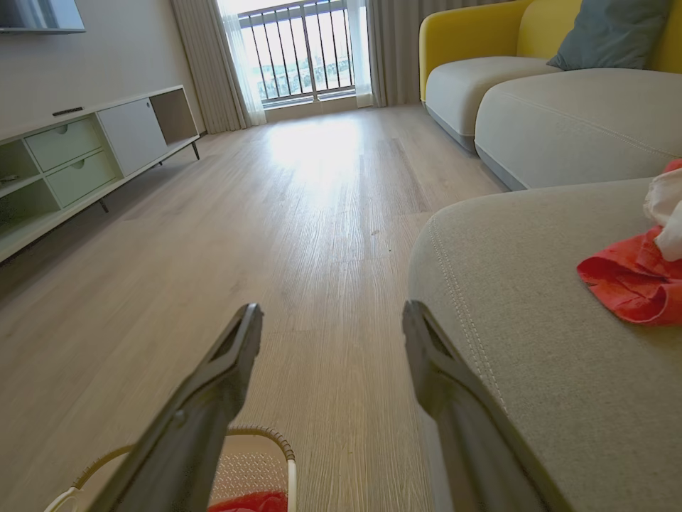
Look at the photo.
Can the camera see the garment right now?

Yes

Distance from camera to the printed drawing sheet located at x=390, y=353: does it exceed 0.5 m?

I'd need a view that shows the printed drawing sheet, and this one doesn't.

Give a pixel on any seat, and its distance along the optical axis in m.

x=550, y=370, 0.25 m

